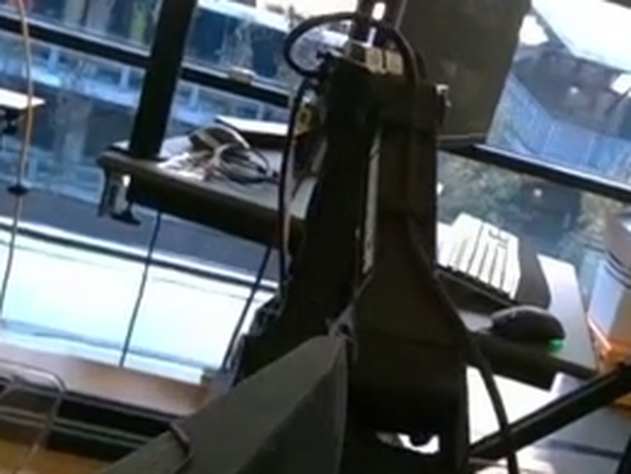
Input: Given the spot at pixel [511, 349] and the spot at pixel [620, 13], return the one farther from the camera.
[a] the spot at pixel [511, 349] [b] the spot at pixel [620, 13]
Output: [b] the spot at pixel [620, 13]
Input: depth of the spot at pixel [187, 276]
[a] 3.46 m [b] 1.61 m
Output: [a] 3.46 m
Input: At what distance from the camera does the spot at pixel [146, 216] appear?
[a] 1.25 m [b] 0.60 m
Output: [a] 1.25 m
Input: Camera distance of the spot at pixel [153, 315]?
[a] 3.00 m [b] 2.10 m
Output: [a] 3.00 m
